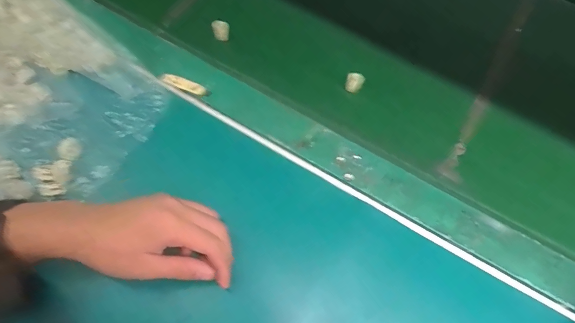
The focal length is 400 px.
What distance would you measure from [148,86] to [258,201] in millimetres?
175

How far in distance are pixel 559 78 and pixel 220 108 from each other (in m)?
0.536

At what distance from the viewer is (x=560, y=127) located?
67.8cm

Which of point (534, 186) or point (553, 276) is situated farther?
point (534, 186)

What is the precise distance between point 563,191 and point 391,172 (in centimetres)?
43.7

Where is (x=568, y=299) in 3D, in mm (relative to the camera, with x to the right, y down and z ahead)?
(285, 140, 407)

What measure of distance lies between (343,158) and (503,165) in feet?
1.287

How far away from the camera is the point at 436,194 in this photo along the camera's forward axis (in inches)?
17.90

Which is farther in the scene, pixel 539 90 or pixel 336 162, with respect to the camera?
pixel 539 90

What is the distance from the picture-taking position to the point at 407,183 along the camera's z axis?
45.6 centimetres

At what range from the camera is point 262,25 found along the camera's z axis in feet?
2.300

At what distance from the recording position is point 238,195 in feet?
1.434

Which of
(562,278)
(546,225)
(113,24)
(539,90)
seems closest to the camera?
(562,278)

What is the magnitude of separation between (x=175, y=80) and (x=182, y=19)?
0.634 feet

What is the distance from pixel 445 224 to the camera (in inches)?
17.41

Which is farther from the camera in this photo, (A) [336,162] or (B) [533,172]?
(B) [533,172]

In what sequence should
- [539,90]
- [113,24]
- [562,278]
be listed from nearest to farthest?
[562,278] < [113,24] < [539,90]

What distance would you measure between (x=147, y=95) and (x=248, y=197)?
0.160m

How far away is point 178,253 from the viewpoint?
1.192 feet

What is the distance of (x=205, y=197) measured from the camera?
0.431 metres

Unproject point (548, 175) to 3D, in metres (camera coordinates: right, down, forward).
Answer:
(0.454, 0.024, 0.700)

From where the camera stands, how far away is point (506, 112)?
0.669m

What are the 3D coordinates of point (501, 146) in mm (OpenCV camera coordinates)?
(368, -26, 692)
